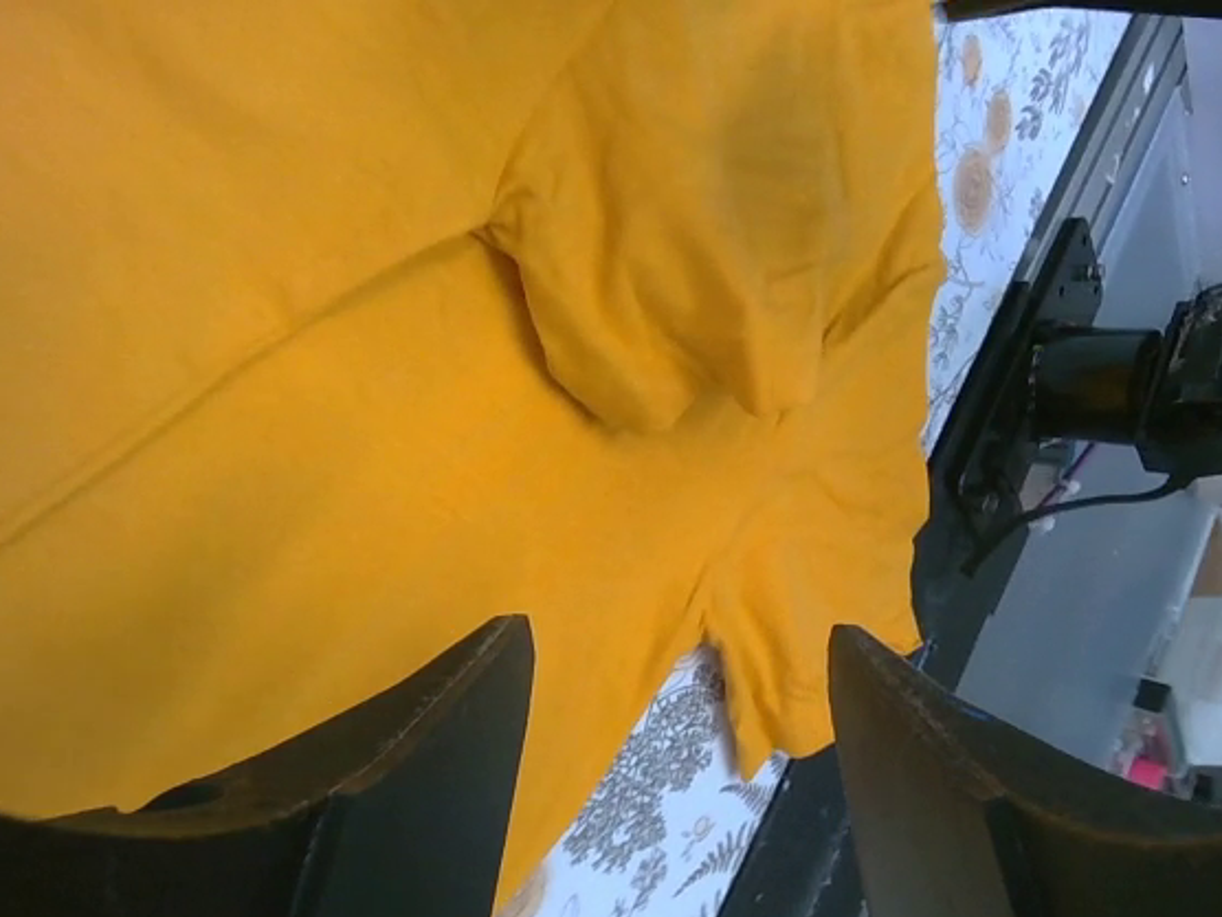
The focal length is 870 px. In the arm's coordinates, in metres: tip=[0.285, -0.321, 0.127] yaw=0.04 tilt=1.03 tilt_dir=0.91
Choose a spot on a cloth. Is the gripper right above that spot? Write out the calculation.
Cloth: at (425, 317)
Going straight down, the gripper lands at: (389, 562)
Offset right in the picture ~ 0.011 m
Offset up in the picture ~ 0.061 m
Picture right, in the arm's axes = (cos(yaw), sin(yaw)) = (cos(0.04), sin(0.04)) = (0.999, 0.040)
Picture up, in the arm's axes = (-sin(yaw), cos(yaw)) = (-0.040, 0.999)
Move = offset right * picture right + offset up * picture up = 0.011 * (0.999, 0.040) + 0.061 * (-0.040, 0.999) = (0.009, 0.061) m
Goal = tip + move = (0.285, -0.321) + (0.009, 0.061) = (0.294, -0.260) m
Length of the move = sqrt(0.009**2 + 0.061**2) = 0.062 m
Lined up (within 0.02 m)? 0.062 >= 0.02, so no
